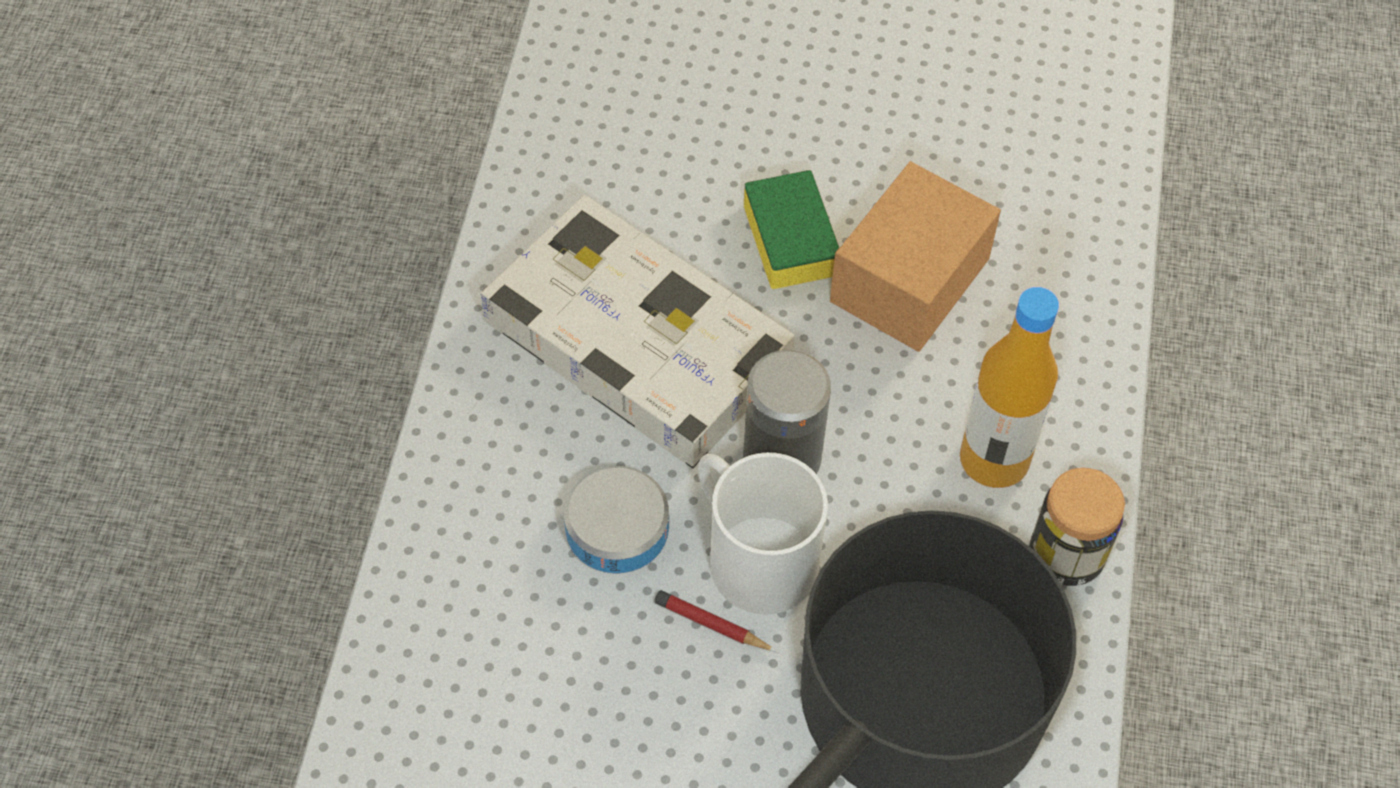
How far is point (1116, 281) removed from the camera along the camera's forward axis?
1.761 meters

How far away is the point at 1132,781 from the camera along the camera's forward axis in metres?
2.286

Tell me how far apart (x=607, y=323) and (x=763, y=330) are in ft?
0.434

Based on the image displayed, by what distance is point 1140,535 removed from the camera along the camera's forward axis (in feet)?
8.045

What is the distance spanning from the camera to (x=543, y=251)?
171.5 centimetres

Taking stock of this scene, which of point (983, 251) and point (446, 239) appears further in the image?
point (446, 239)

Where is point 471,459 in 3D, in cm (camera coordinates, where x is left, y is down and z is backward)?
(19.1, 5.5, -165.8)

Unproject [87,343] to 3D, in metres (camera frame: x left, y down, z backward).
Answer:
(0.797, -0.066, -2.578)

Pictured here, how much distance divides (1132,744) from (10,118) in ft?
5.679

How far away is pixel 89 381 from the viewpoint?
2548mm

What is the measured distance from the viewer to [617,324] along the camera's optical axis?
1677 millimetres

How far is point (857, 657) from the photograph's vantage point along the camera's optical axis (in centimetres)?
156.5

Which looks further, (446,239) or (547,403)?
(446,239)

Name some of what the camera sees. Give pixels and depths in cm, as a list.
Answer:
- marker (710, 620): 157.2 cm
- bottle (1012, 395): 153.0 cm

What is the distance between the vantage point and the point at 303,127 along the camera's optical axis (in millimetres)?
2768

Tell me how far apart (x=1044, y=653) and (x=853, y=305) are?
1.181 ft

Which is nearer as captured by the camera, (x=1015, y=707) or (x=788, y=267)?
(x=1015, y=707)

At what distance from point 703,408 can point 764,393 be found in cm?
9.6
